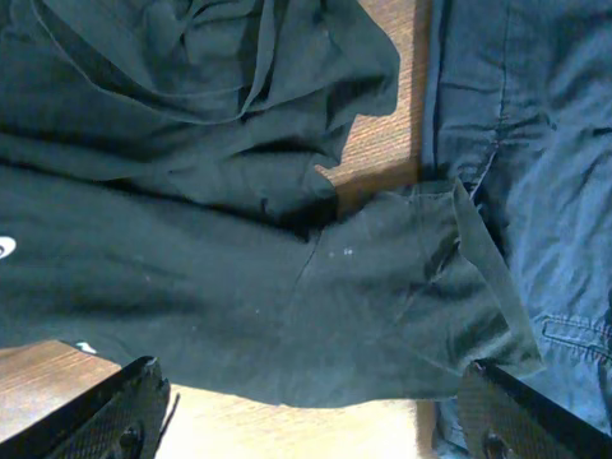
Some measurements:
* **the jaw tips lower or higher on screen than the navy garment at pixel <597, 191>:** Lower
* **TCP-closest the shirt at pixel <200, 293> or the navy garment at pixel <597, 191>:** The shirt
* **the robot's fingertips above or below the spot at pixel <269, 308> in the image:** Below
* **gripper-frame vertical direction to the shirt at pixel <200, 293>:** Down
